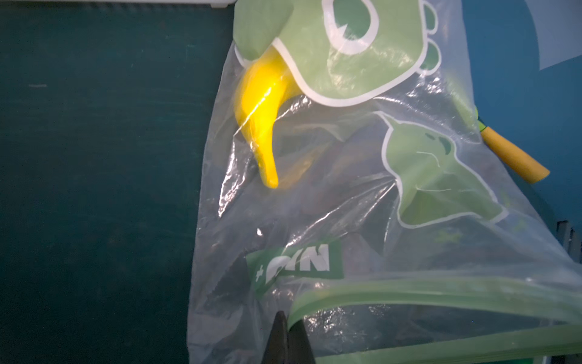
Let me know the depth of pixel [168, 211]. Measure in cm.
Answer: ~11.8 cm
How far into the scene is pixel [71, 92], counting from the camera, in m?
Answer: ~0.115 m
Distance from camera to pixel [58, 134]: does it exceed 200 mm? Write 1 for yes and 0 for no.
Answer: 0
